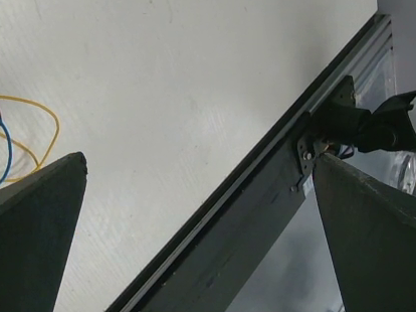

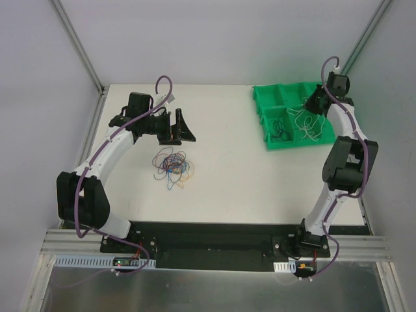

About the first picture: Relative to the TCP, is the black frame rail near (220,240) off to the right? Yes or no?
yes
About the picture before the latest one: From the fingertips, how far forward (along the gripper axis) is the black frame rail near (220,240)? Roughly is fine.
11 cm
